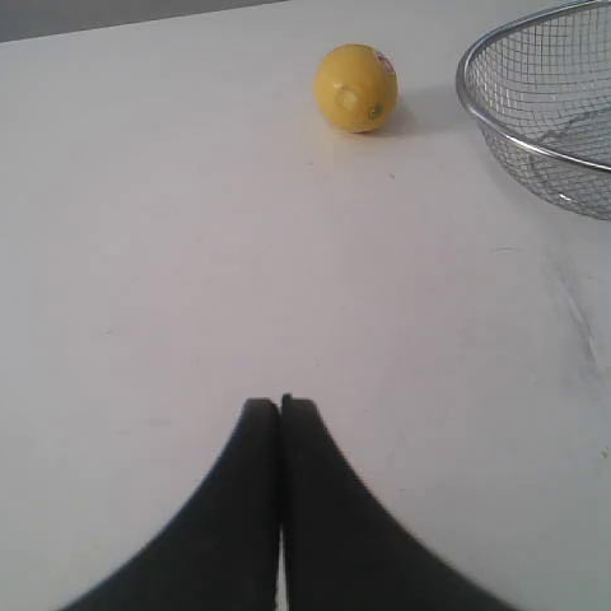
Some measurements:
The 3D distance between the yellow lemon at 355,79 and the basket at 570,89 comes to 14.0 centimetres.
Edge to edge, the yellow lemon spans 5.8 centimetres.
